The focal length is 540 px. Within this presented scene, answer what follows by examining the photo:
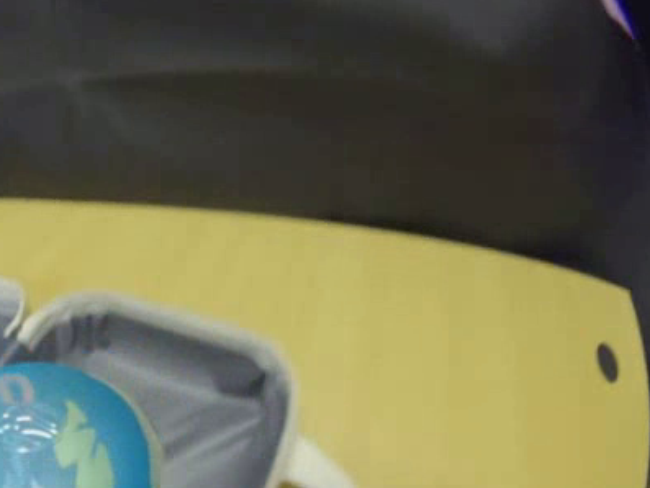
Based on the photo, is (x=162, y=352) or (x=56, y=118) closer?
(x=162, y=352)

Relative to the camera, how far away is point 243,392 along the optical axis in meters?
0.38

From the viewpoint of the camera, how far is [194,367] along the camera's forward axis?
1.283 feet

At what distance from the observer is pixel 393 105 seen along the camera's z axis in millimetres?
610

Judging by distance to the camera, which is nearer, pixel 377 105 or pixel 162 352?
pixel 162 352

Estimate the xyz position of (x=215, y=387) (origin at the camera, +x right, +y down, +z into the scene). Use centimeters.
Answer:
(-7.9, 12.0, 38.5)

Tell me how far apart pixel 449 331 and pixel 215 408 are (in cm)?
23.1

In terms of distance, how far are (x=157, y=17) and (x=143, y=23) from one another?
0.02m

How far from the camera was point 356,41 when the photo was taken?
56.7cm

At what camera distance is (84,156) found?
0.65 meters

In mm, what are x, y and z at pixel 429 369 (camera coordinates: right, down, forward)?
(95, 109, 445)

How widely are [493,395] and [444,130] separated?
1.104 ft

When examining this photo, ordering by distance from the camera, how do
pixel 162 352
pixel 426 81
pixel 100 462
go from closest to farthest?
pixel 100 462 < pixel 162 352 < pixel 426 81

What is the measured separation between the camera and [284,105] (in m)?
0.63

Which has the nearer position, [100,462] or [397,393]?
[100,462]

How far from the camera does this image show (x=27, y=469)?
0.06 metres

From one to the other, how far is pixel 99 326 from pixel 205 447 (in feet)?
0.48

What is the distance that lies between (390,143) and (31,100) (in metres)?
0.44

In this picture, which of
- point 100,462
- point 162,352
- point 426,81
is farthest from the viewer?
point 426,81

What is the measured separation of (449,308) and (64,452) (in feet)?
1.58

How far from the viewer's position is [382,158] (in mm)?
654

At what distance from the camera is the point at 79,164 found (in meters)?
0.65

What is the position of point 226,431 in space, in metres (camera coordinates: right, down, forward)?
(-0.063, 0.147, 0.355)
